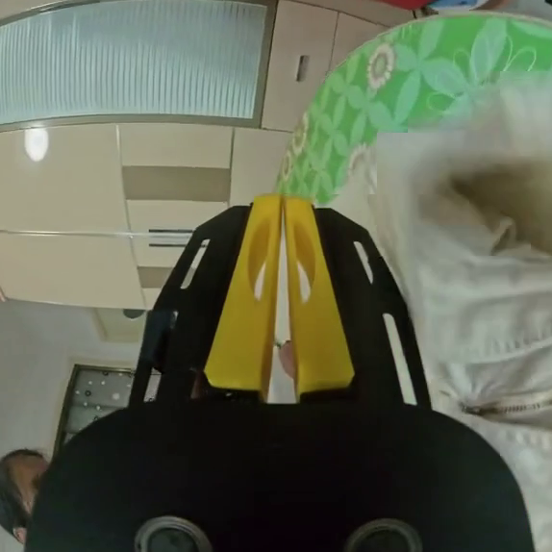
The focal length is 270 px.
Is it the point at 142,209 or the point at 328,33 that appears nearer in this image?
the point at 328,33

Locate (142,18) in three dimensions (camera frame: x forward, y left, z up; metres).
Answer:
(0.555, 0.462, 0.823)

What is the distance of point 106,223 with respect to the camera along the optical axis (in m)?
1.024

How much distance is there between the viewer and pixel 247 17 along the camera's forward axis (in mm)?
619

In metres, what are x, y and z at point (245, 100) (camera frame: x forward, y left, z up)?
(0.813, 0.113, 0.613)

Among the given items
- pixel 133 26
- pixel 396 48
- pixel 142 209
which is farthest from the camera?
pixel 142 209

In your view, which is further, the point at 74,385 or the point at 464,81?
the point at 74,385

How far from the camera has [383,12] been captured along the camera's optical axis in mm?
603

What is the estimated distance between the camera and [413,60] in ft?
0.654

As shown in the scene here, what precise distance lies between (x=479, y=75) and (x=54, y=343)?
366.8cm

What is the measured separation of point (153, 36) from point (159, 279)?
1.052 metres

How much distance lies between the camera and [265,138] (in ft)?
2.989

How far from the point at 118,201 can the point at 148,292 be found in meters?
0.522

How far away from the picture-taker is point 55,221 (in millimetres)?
964

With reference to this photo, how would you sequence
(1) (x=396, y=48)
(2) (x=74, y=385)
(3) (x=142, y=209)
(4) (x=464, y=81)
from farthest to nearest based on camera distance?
(2) (x=74, y=385)
(3) (x=142, y=209)
(1) (x=396, y=48)
(4) (x=464, y=81)

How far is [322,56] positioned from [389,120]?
2.447 ft

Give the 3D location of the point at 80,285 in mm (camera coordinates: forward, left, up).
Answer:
(1217, 1033, -83)

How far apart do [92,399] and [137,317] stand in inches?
40.08

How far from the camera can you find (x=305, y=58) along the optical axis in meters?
0.725

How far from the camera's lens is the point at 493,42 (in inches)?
4.33

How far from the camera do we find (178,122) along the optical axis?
822mm

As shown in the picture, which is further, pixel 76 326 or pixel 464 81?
pixel 76 326

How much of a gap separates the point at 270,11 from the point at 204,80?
338 millimetres
